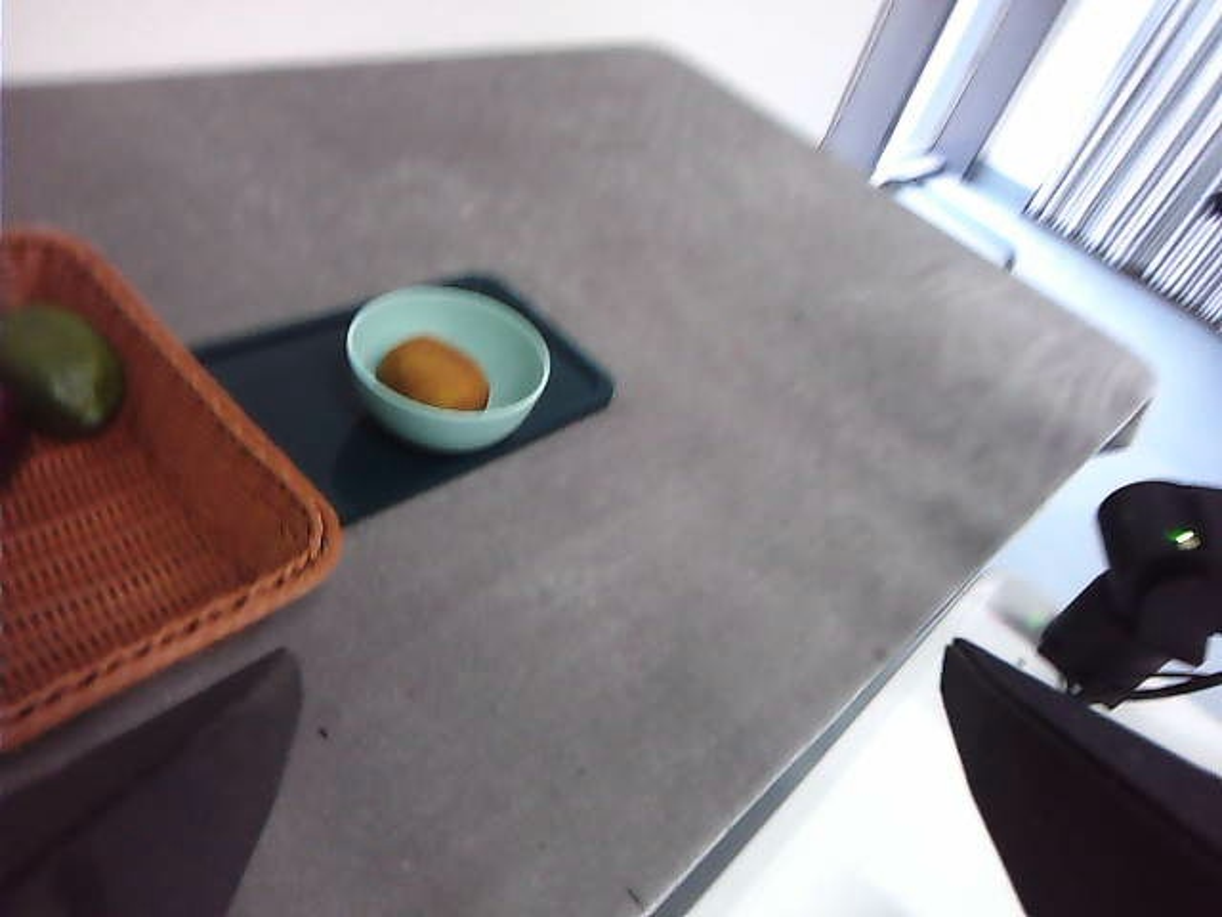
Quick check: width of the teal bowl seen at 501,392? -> 12.0 centimeters
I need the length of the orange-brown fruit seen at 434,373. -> 6.7 centimeters
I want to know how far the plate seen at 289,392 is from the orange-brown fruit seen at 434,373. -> 9.4 centimeters
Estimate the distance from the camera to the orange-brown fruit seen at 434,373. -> 52.5 centimeters
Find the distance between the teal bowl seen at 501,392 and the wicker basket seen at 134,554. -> 23.4 centimeters
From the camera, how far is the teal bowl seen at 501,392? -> 57.2 centimeters
